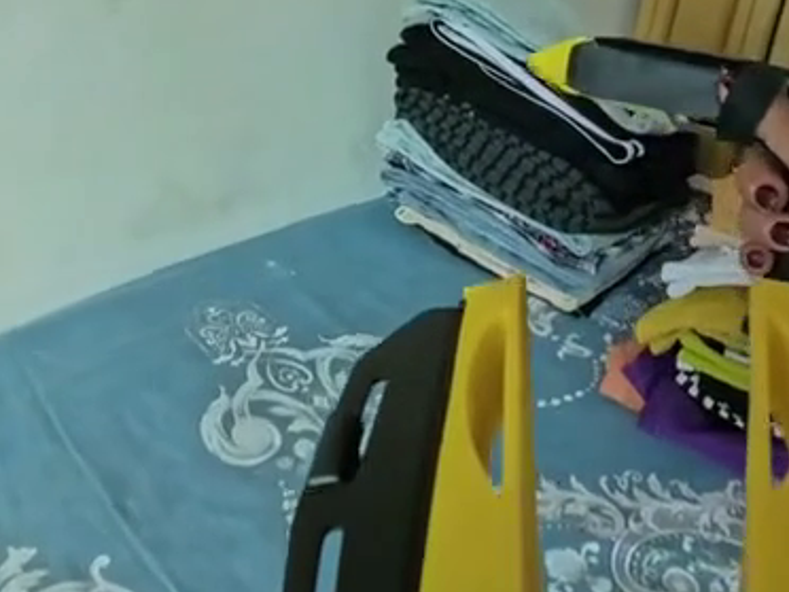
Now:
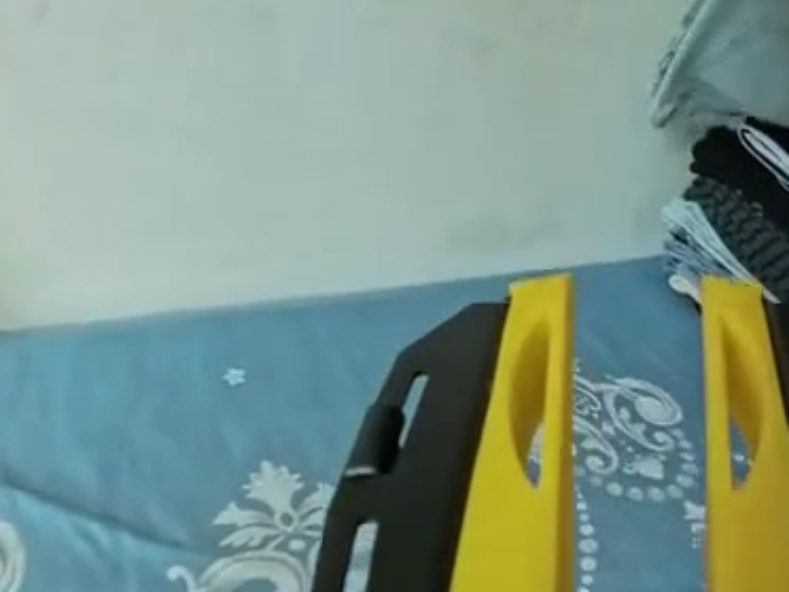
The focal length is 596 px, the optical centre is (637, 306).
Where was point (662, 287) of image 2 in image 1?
[390, 223]
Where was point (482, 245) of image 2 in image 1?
[171, 225]
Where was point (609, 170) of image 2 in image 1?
[302, 105]
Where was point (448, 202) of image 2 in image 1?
[118, 185]
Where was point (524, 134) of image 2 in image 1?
[186, 86]
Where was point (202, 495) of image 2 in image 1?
out of view
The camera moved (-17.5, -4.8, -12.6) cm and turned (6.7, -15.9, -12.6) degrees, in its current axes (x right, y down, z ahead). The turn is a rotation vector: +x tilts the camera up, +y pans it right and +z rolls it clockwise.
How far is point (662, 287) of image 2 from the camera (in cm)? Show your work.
In image 1: (390, 223)
Lens distortion: too large to triangulate
Depth ≈ 128.2 cm
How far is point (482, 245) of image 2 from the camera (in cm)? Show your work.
In image 1: (171, 225)
Lens distortion: too large to triangulate
Depth ≈ 109.4 cm
